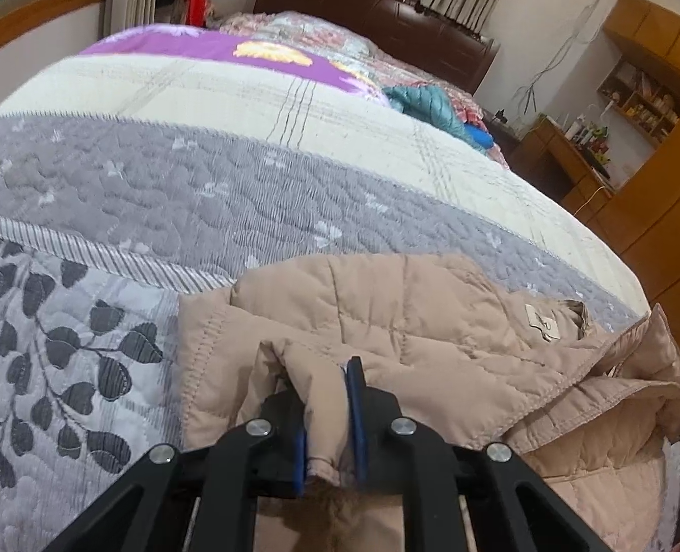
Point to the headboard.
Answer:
[376,15]

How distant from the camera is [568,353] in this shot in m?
0.154

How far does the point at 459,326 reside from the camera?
0.178m

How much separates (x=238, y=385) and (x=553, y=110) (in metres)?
3.159

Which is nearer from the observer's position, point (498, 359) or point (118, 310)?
point (118, 310)

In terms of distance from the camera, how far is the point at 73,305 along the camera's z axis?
0.119m

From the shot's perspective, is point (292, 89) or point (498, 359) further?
point (292, 89)

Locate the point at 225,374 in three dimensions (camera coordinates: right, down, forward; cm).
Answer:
(-4.5, 3.8, 11.2)

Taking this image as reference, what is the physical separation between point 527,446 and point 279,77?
0.459m

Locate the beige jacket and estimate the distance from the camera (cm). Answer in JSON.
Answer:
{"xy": [427, 346], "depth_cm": 16.5}

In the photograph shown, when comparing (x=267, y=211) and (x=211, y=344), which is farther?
(x=267, y=211)

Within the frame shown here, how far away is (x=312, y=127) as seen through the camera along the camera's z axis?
286 mm

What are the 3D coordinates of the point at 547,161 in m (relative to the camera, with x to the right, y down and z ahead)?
(1.728, -0.978, 2.041)

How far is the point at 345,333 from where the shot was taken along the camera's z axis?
0.160 meters

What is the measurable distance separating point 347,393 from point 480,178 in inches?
14.25

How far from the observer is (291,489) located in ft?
0.203

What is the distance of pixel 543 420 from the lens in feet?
0.461

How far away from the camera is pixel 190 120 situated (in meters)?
0.232

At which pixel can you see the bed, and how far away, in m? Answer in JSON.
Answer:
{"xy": [121, 193], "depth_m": 0.166}

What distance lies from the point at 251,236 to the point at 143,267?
0.224 feet
